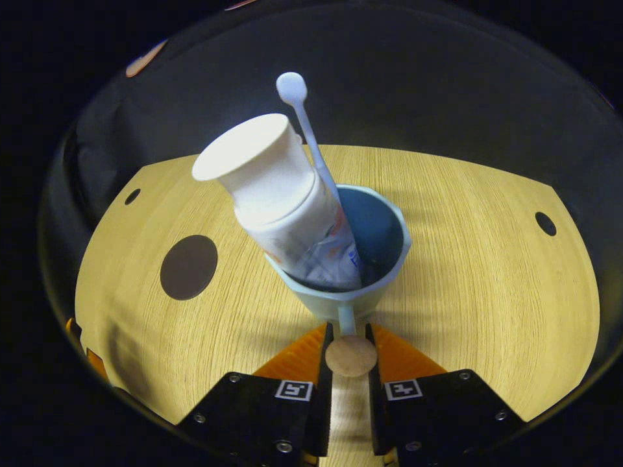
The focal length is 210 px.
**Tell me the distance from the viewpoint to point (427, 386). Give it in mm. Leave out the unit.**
52

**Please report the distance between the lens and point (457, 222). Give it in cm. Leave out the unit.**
20.5

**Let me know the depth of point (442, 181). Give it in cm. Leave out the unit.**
24.9

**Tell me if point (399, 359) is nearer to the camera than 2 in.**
no

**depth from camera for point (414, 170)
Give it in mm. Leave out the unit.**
268

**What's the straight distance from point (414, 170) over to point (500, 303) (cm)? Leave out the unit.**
23.6

